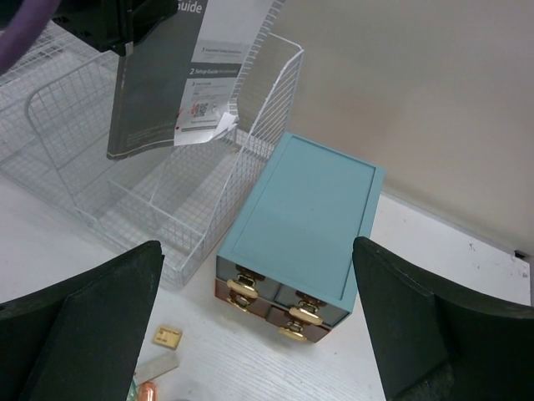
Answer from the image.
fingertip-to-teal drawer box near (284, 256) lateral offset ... 2.5 cm right
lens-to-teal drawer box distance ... 38.2 cm
